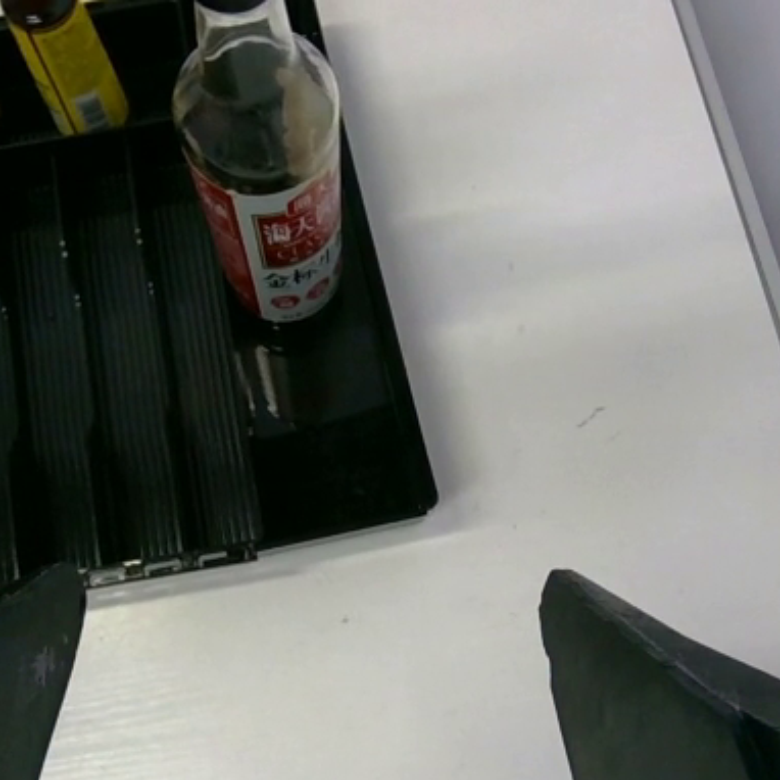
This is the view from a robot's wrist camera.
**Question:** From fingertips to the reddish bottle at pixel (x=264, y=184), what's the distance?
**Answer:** 21.5 cm.

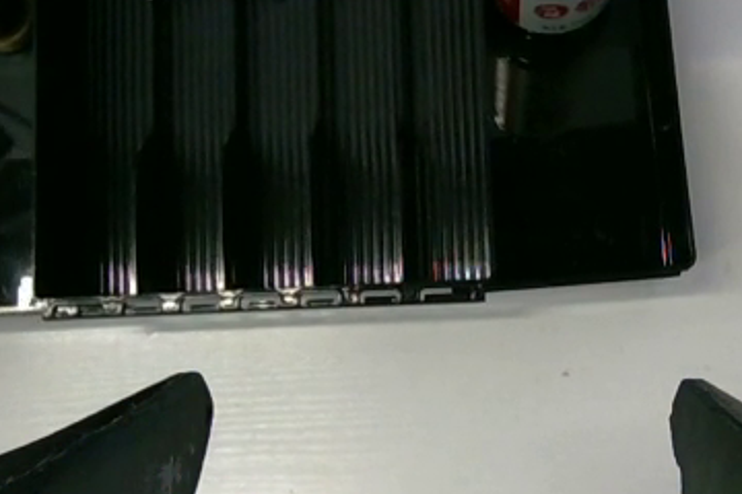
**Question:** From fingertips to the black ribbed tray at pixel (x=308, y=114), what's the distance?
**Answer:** 29.6 cm.

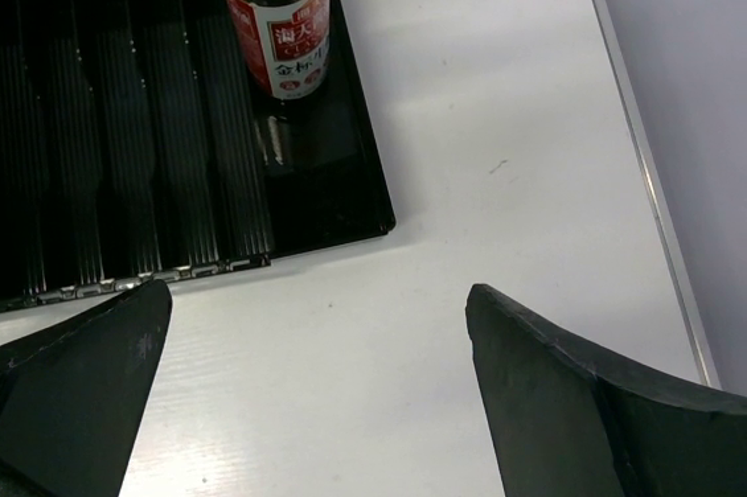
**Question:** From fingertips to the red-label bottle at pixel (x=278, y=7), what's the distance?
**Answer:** 19.9 cm.

